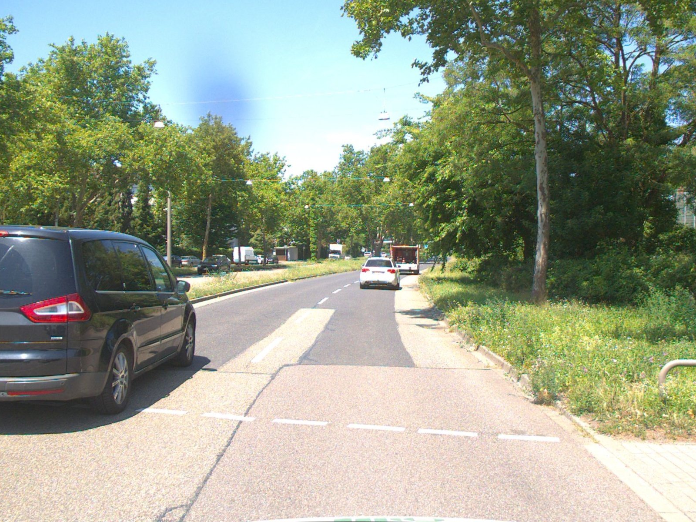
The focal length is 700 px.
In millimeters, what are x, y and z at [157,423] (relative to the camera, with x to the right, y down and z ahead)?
(-1629, 1323, 6030)

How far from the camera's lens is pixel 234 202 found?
6661 cm

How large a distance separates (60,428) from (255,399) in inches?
78.0

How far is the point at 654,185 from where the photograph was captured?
2478 cm

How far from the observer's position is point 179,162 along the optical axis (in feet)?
155

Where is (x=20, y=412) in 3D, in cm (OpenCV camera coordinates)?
(-234, 103, 505)

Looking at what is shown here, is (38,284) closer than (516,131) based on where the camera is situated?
Yes

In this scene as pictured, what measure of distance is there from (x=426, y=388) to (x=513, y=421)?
5.04 ft

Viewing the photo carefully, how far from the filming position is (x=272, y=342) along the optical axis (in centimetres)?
1173

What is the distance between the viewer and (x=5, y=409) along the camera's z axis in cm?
496

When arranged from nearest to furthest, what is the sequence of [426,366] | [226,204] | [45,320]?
[45,320], [426,366], [226,204]

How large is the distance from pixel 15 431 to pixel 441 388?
4378 mm

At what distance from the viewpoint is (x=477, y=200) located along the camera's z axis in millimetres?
33375

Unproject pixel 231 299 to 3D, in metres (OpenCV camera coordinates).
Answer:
(-3.56, 1.11, 21.43)

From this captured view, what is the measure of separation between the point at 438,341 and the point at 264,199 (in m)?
64.0

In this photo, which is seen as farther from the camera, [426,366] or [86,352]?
[426,366]

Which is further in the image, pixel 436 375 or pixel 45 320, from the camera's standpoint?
pixel 436 375

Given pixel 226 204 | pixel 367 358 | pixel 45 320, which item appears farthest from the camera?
pixel 226 204

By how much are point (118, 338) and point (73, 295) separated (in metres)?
1.11

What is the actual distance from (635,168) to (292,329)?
12.2 m

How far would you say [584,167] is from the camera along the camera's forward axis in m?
21.1

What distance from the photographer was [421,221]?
30.8 metres

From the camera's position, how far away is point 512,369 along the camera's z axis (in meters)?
9.16
